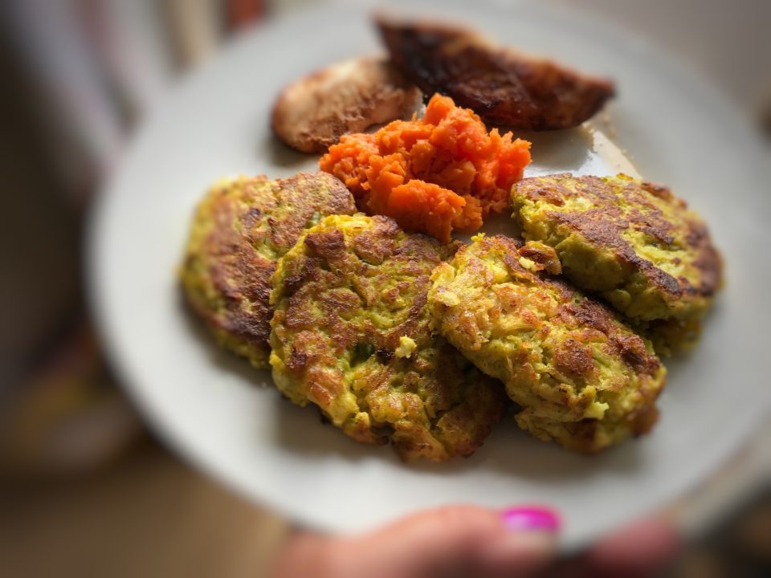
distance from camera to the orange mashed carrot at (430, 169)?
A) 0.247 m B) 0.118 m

A

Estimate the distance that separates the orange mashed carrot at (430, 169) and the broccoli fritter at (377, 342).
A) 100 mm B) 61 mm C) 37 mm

B

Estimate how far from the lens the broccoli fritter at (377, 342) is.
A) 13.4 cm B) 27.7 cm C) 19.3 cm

B

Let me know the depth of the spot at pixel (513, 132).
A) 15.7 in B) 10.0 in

B

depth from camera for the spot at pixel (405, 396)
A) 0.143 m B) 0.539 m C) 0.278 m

C

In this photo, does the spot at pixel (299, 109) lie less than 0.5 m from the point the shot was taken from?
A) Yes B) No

A

